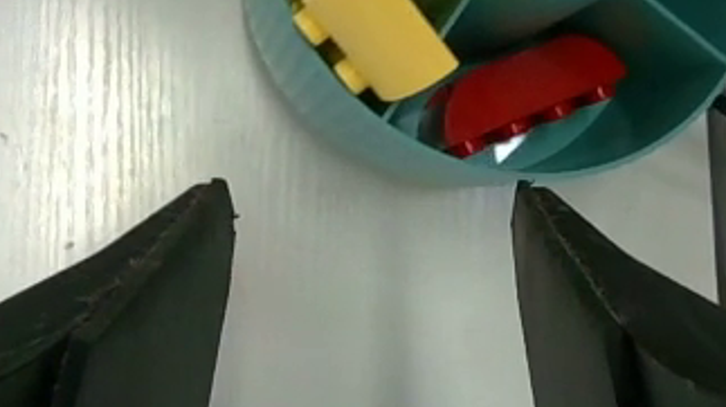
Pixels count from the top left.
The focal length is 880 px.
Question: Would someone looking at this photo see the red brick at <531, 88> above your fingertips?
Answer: yes

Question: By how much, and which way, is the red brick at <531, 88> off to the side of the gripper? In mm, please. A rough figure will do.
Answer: right: 45 mm

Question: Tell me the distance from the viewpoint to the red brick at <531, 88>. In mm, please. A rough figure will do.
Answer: about 267 mm

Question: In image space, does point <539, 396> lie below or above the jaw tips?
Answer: below

